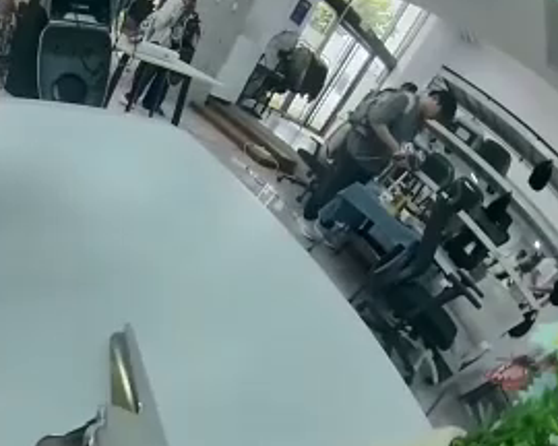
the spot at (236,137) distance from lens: 443 cm
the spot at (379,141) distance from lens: 269 cm
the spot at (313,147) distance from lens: 380 cm
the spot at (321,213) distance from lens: 276 cm
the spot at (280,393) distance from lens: 21 cm
